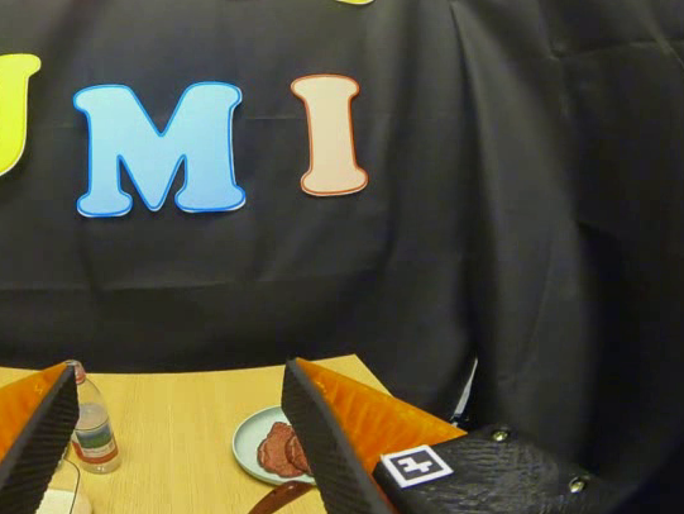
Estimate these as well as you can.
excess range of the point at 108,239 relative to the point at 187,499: 32 cm
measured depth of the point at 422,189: 103 cm
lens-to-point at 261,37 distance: 83 cm
